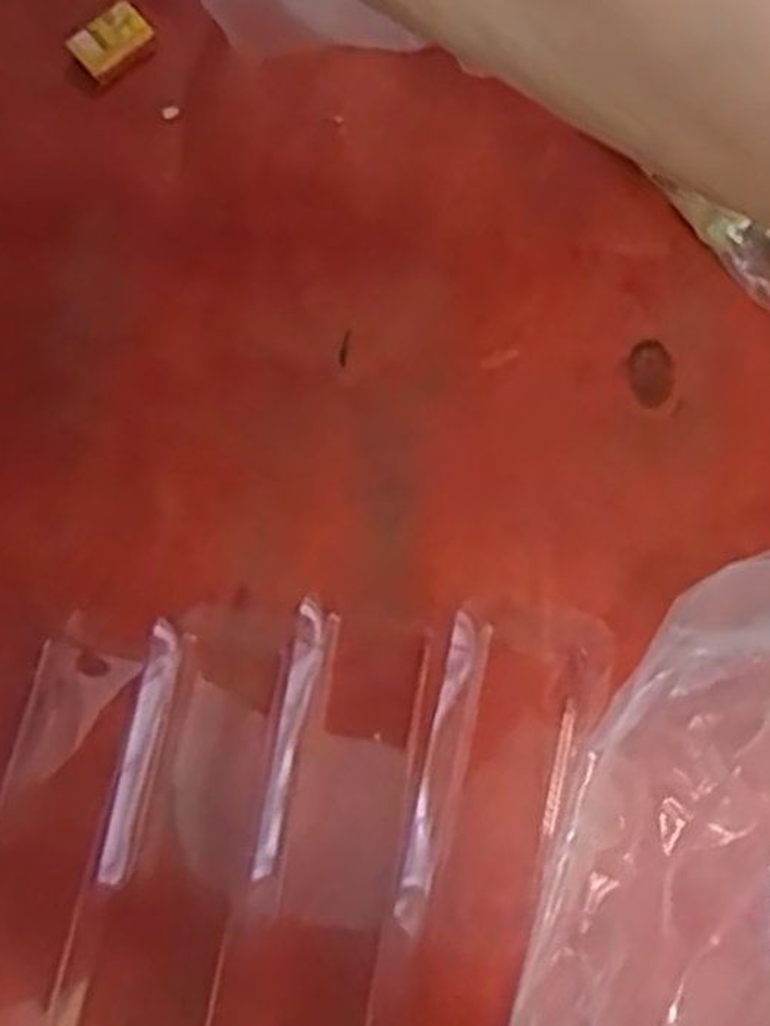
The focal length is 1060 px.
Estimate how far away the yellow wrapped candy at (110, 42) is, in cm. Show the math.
Edge pixels: (79, 67), (142, 14)
Real size ≈ 2.7 cm
Size in pixels = sqrt((142 - 79)^2 + (67 - 14)^2) = 82 px
Depth = focal length * real size / size in pixels = 1060 * 2.7 / 82 = 34.9 cm
